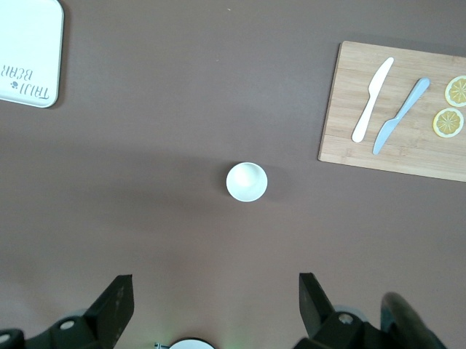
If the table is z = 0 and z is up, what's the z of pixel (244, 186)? 3.2 inches
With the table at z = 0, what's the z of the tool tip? 17.9 inches
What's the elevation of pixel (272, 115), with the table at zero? 0.0 inches
